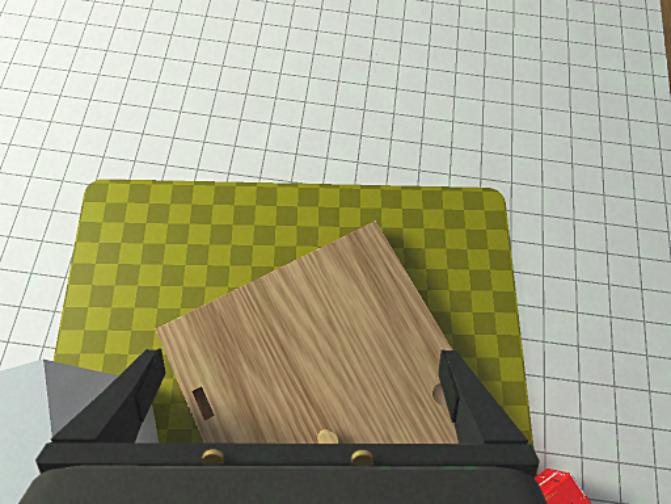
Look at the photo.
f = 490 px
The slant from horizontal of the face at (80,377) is 90 deg.
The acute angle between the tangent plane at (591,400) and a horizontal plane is 0 deg.
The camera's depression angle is 71 deg.
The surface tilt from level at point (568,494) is 0 deg.
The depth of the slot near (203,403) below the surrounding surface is 1 cm.
